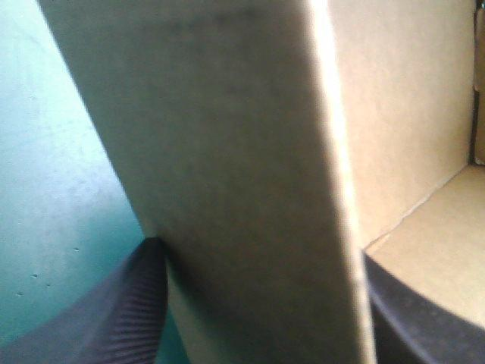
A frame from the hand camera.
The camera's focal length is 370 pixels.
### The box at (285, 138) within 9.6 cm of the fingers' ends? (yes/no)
Yes.

